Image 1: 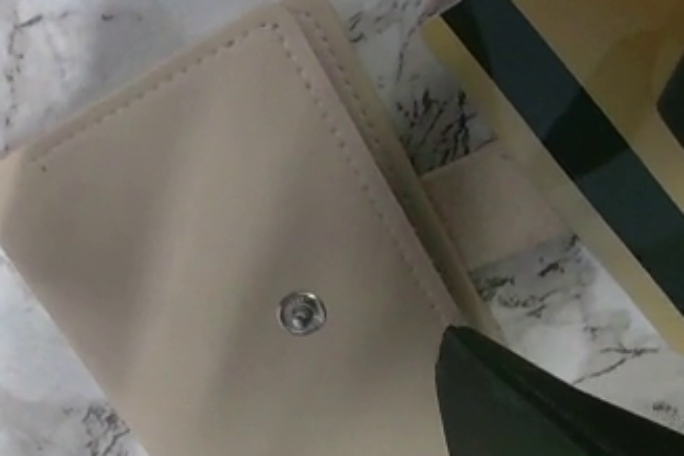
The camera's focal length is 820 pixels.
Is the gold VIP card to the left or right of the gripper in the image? right
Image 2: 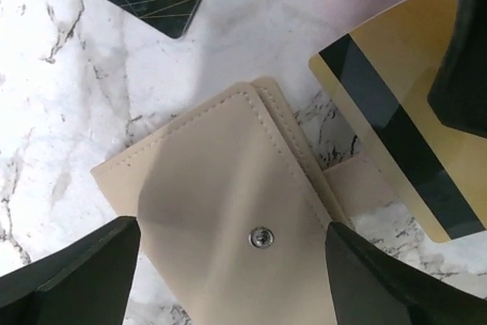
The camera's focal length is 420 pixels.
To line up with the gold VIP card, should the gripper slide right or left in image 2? right
